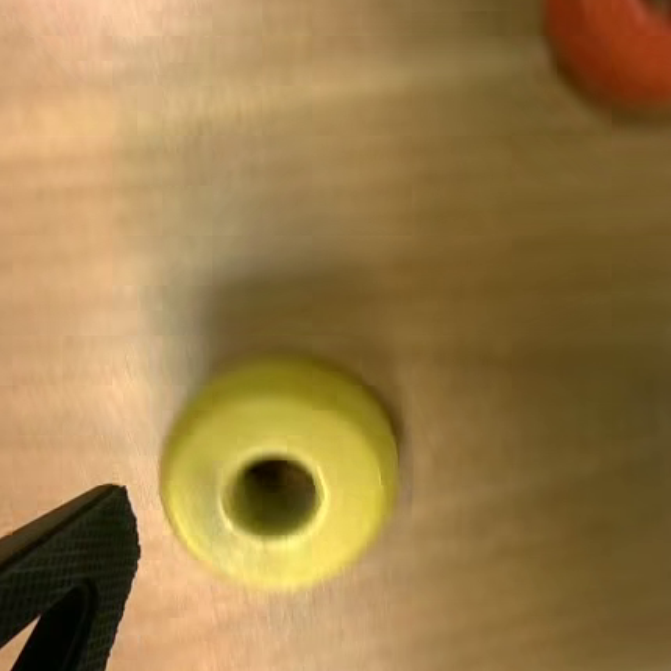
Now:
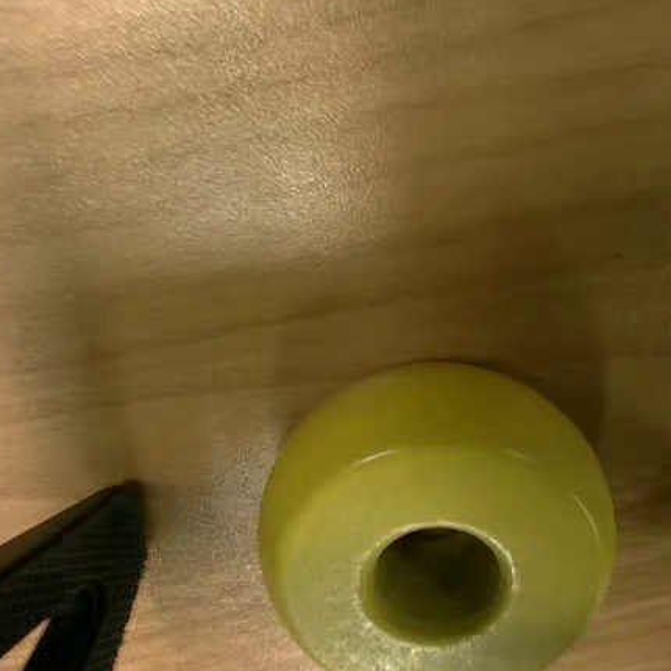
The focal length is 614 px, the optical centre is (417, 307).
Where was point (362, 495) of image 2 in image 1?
[225, 427]
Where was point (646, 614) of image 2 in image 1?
[441, 556]
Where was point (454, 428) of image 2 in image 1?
[286, 388]
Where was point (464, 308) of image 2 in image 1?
[307, 322]
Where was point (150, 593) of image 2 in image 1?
hidden
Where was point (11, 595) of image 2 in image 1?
on the gripper
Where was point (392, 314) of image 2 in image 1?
[260, 324]
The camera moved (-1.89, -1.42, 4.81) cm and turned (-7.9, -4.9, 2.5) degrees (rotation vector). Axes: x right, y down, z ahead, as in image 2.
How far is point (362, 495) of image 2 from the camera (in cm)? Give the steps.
In image 1: (225, 427)
Lens distortion: small
Corrected for the turn = (225, 427) rotated by (7.9, 4.9, -2.5) degrees = (288, 346)
Shift in y = 346 - 495 = -149 px
Pixels from centre = 346 - 307 = 39 px
Depth = (focal length * move down - pixels from centre * move ahead) / shift = (614 * (-1.42) - 39 * 4.81) / (-149) = (-871.88 - 187.59) / (-149) = -1059.47 / (-149) = 7.1 cm
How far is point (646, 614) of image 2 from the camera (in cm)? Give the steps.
In image 1: (441, 556)
Lens distortion: small
Corrected for the turn = (441, 556) rotated by (7.9, 4.9, -2.5) degrees = (500, 461)
Shift in y = 461 - 614 = -153 px
Pixels from centre = 461 - 307 = 154 px
Depth = (focal length * move down - pixels from centre * move ahead) / shift = (614 * (-1.42) - 154 * 4.81) / (-153) = (-871.88 - 740.74) / (-153) = -1612.62 / (-153) = 10.5 cm
